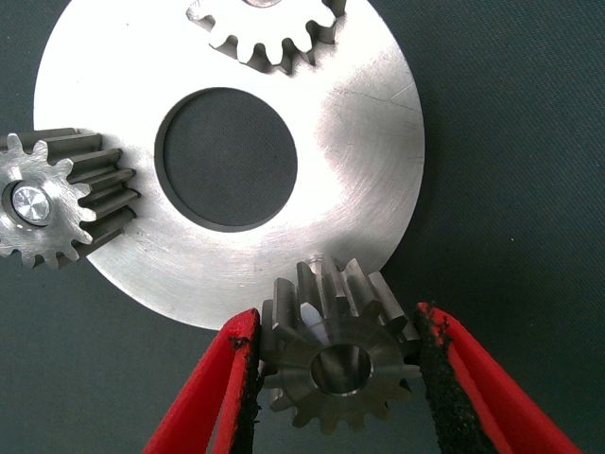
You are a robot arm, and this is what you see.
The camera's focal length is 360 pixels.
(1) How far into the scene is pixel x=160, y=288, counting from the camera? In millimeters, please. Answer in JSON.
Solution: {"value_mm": 143}
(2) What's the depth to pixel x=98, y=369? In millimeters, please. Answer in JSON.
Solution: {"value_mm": 162}
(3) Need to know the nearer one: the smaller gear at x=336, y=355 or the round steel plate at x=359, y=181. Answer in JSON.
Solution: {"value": "smaller gear"}
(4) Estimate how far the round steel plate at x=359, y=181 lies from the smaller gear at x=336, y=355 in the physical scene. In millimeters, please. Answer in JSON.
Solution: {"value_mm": 62}
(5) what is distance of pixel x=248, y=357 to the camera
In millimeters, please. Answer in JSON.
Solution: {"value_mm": 77}
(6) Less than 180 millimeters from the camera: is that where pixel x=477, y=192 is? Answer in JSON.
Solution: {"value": true}
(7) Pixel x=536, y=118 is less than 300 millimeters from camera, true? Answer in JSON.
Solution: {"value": true}
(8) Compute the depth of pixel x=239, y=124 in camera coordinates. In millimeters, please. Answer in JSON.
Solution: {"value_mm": 129}
